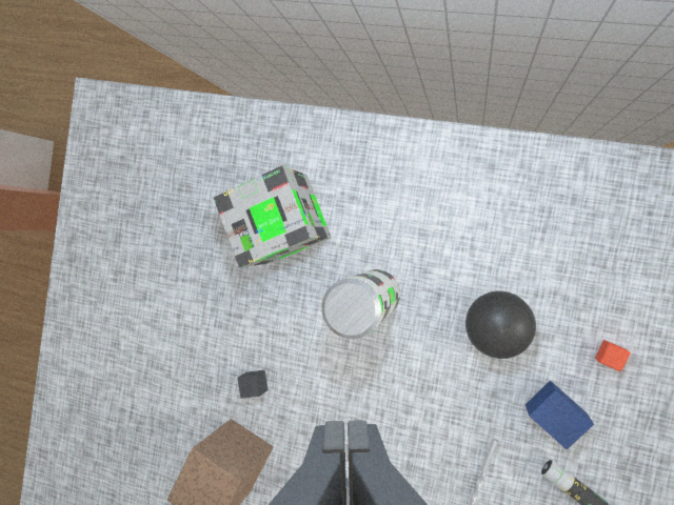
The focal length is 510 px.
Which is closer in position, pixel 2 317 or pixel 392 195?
pixel 392 195

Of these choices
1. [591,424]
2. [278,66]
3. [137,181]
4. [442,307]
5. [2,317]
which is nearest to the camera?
[591,424]

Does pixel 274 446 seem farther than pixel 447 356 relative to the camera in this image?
Yes

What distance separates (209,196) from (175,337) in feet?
0.594

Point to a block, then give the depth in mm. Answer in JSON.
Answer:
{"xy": [558, 415], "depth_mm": 489}

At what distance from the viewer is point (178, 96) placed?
2.041 ft

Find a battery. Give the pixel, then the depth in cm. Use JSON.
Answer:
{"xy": [571, 485], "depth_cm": 50.4}

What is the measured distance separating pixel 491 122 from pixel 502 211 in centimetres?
45.2

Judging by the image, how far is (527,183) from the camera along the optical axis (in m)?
0.523

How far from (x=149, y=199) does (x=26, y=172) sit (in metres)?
1.265

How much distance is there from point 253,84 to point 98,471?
2.246 feet

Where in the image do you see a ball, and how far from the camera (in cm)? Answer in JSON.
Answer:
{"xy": [500, 324], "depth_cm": 47.0}

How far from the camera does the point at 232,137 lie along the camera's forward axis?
0.606 metres

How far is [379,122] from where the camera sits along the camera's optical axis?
560mm

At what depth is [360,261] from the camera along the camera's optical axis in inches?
22.45

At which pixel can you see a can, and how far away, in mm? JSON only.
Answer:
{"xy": [360, 303], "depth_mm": 434}

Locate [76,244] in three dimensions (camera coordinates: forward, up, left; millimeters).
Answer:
(667, 10, 343)

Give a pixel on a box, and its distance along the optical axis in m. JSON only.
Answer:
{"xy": [272, 217], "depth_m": 0.508}

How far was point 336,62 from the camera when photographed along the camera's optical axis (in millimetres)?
721

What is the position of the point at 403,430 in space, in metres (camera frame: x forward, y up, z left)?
(0.563, -0.198, -0.074)

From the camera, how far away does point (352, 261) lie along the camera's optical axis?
0.573 metres

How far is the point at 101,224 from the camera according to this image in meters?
0.656
